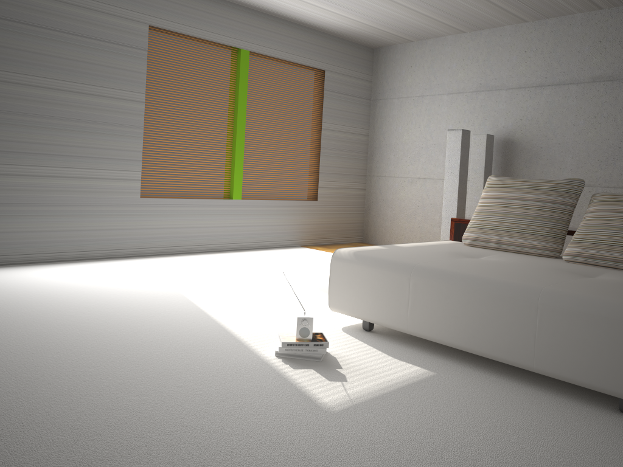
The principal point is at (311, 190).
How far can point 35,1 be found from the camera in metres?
5.17

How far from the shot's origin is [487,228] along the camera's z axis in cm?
427

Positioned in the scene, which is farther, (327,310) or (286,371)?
(327,310)

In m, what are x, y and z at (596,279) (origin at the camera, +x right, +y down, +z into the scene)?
(1.64, 0.51, 3.10)

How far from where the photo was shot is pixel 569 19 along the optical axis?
6481mm

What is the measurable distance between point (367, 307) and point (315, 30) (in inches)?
208

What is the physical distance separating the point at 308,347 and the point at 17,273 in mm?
3190

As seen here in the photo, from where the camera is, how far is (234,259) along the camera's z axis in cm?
624

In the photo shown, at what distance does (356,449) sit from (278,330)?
1.53 metres

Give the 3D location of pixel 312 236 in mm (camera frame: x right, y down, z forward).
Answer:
(13, 676, 7940)

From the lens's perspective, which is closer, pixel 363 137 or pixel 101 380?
pixel 101 380

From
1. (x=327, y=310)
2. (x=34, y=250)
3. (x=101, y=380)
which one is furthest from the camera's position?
(x=34, y=250)

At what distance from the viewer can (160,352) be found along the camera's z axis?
2938 millimetres

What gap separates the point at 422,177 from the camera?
26.0 ft

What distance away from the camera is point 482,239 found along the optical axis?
4.27 meters

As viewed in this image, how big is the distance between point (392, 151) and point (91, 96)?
450 cm

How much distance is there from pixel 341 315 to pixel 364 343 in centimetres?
66

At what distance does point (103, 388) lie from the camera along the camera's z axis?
2.42m

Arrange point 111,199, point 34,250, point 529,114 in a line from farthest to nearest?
point 529,114
point 111,199
point 34,250

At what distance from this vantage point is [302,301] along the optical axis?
4.35m

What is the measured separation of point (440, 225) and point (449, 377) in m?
5.02

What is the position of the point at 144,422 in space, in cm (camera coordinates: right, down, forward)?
(-66, 92, 212)
